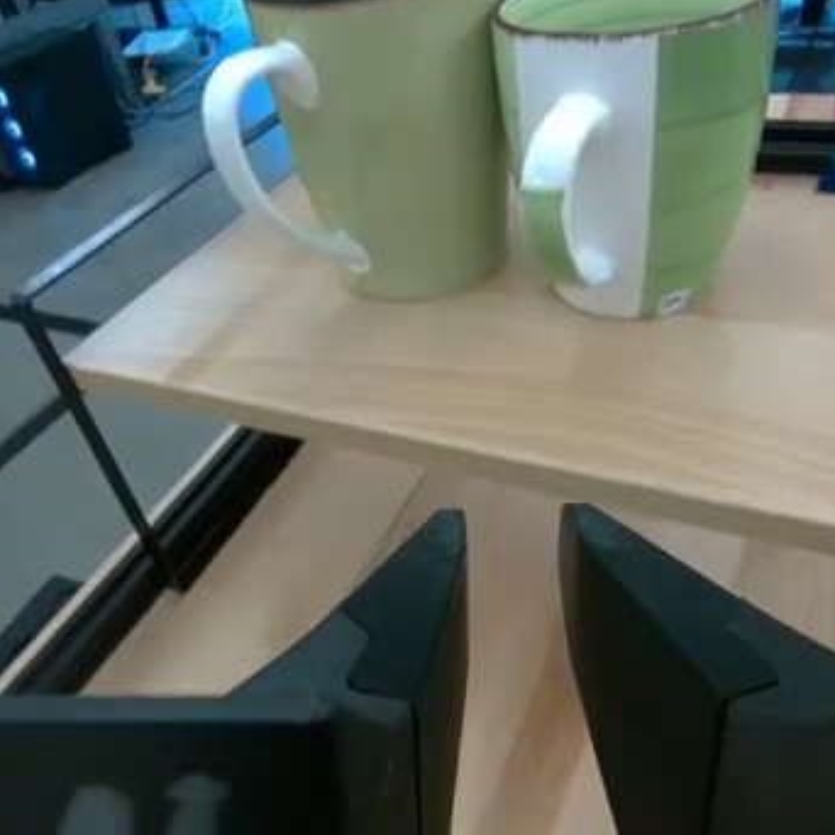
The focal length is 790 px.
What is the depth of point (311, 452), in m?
0.472
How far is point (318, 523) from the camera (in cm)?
42.6
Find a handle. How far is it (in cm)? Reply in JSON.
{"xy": [577, 264], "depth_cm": 24.3}
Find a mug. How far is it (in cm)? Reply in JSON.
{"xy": [631, 42], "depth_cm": 21.5}
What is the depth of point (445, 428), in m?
0.258
